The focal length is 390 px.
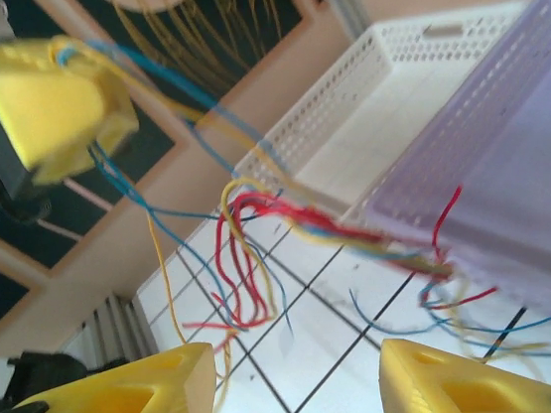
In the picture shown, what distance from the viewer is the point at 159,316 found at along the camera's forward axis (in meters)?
0.593

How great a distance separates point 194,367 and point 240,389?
0.370 m

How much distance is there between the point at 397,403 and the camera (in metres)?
0.078

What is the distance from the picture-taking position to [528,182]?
0.362 metres

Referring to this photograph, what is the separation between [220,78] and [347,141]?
11.20 inches

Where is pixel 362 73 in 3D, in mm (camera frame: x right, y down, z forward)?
(140, -212, 628)

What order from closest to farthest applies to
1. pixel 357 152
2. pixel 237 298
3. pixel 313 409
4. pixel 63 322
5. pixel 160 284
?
pixel 313 409, pixel 237 298, pixel 357 152, pixel 160 284, pixel 63 322

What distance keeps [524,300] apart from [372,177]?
25.6cm

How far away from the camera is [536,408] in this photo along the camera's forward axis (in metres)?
0.058

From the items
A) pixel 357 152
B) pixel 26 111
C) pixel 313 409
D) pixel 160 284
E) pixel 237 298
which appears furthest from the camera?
pixel 160 284

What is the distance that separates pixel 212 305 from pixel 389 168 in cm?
30.5

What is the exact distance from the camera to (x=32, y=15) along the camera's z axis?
576 millimetres

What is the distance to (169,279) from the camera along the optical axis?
646mm

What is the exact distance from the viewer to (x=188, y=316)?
55.0 centimetres

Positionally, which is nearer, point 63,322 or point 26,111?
point 26,111

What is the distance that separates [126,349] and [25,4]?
515 mm

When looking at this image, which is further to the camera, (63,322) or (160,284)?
(63,322)

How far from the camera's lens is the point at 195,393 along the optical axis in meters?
0.077

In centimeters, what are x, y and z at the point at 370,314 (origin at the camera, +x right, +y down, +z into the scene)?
(9.3, 10.5, 37.5)

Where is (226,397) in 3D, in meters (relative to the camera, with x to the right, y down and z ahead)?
(-0.052, 0.205, 0.415)

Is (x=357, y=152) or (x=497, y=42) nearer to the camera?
(x=497, y=42)

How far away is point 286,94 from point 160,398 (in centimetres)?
77.4

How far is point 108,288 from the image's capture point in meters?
0.729
